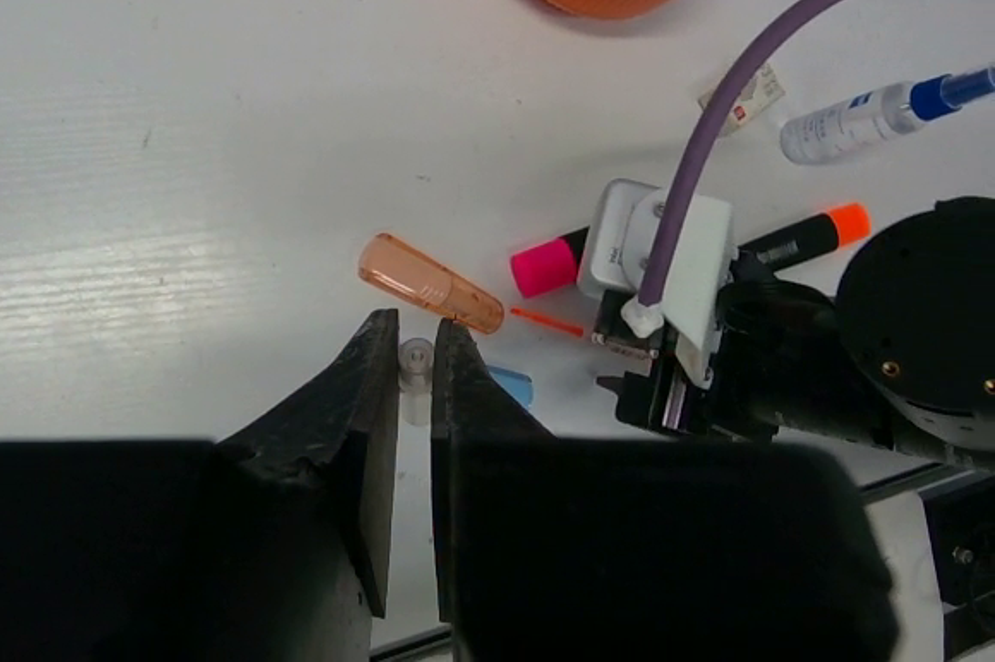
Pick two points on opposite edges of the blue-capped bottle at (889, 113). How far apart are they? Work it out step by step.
True span: about 3.0 cm
Opposite edges: (881, 89), (898, 136)
Span in pixels = sqrt((898 - 881)^2 + (136 - 89)^2) = 50 px
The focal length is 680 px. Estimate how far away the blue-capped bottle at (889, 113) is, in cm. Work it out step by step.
Distance from the camera = focal length * true span / span in pixels = 680 * 3.0 / 50 = 40.8 cm
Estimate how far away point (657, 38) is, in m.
0.436
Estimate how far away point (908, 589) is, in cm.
45.2
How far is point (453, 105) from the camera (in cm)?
38.4
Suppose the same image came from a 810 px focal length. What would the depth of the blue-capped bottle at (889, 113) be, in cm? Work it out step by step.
Distance from the camera = focal length * true span / span in pixels = 810 * 3.0 / 50 = 48.6 cm
